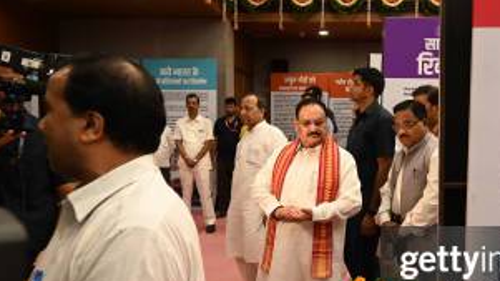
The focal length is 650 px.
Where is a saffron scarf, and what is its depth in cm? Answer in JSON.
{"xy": [323, 197], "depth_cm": 353.5}
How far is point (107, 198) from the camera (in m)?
1.57
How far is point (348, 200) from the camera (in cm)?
350.9
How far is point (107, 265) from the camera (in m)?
1.47
